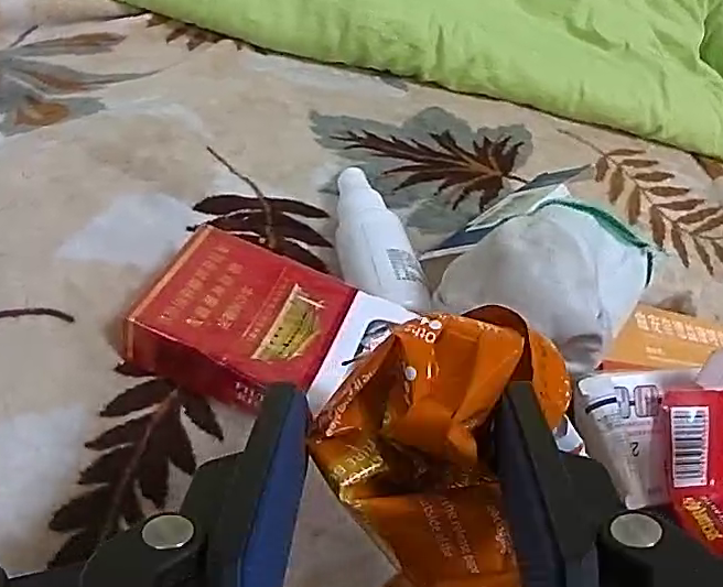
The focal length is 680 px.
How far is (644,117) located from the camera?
487 millimetres

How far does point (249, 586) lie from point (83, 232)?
187 millimetres

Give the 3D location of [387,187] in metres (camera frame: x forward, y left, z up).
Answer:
(0.348, -0.013, 0.055)

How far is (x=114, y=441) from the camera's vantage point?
7.48 inches

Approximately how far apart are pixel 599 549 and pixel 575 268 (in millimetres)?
149

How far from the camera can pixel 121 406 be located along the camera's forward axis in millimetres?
200

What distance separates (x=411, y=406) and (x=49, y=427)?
0.127 metres

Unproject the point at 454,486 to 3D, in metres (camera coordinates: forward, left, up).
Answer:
(0.117, -0.016, -0.035)

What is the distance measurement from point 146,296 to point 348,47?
0.286 metres

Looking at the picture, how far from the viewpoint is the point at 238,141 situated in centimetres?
33.3

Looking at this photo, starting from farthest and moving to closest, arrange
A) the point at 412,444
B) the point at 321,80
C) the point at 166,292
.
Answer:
the point at 321,80 → the point at 166,292 → the point at 412,444

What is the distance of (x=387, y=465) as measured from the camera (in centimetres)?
11.7

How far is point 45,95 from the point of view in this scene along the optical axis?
1.018 feet

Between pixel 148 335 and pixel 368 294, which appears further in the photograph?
pixel 368 294

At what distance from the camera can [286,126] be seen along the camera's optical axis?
365 millimetres

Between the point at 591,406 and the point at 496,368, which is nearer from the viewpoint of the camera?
the point at 496,368

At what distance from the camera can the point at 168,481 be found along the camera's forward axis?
0.188m

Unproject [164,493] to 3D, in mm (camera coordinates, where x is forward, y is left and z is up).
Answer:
(184, 57, -58)

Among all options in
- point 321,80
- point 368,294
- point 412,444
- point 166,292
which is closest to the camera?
point 412,444

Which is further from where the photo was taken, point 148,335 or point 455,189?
point 455,189

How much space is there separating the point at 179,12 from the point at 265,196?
0.620ft

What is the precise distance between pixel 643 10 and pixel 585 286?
46.8 centimetres

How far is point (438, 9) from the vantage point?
1.479 ft
